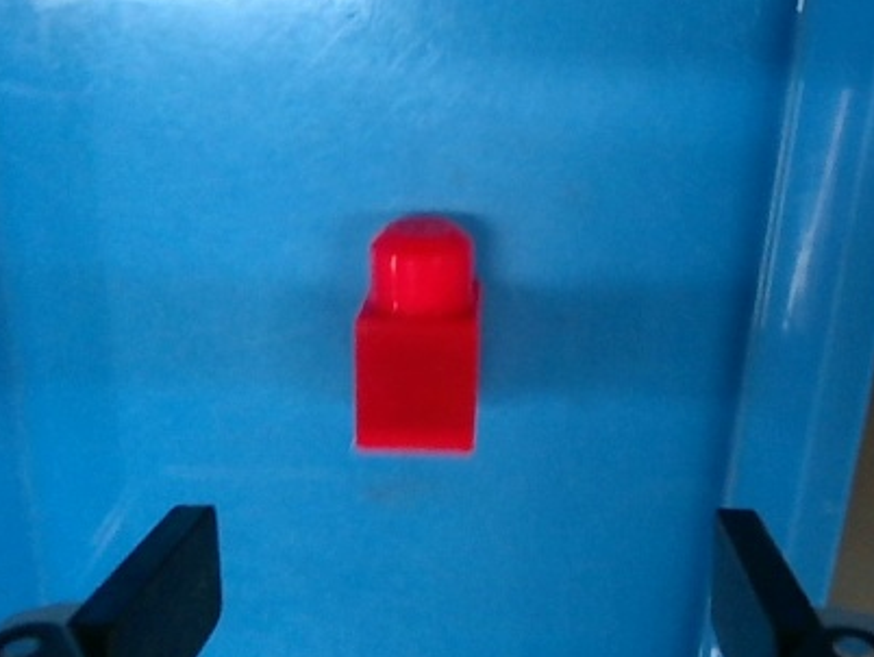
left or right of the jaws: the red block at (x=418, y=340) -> Left.
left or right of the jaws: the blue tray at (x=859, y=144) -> Right.
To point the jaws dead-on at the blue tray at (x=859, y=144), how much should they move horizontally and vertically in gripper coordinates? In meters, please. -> 0.094 meters to the right / 0.082 meters up.
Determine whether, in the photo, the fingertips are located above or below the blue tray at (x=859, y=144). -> Below.
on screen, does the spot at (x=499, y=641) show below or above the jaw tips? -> Below.
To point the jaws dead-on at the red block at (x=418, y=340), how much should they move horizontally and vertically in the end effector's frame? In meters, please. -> 0.015 meters to the left / 0.033 meters up.
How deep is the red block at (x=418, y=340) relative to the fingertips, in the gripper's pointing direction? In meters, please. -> About 0.050 meters.
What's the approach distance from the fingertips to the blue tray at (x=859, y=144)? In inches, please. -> About 1.9 inches.
